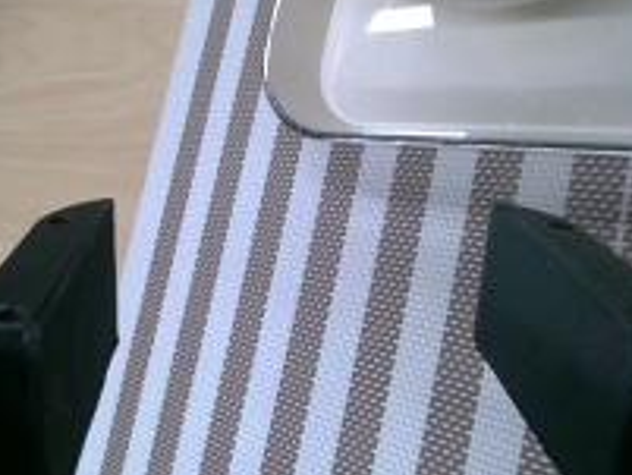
Seen from the camera, the point at (338, 451) lies at a depth of 18.2 centimetres.
Depth-wise, of the point at (174, 385) and the point at (580, 435), the nearer is the point at (580, 435).
The depth of the point at (240, 111) is 22.8 centimetres.
Looking through the camera, the point at (328, 89) is about 20.3 centimetres away.
The distance between the lens and the point at (193, 272) is 22.6 centimetres.
The distance between the lens and the point at (287, 136) is 21.3 centimetres.
Going straight from the point at (174, 385) to the point at (240, 111) covers 9.3 centimetres.
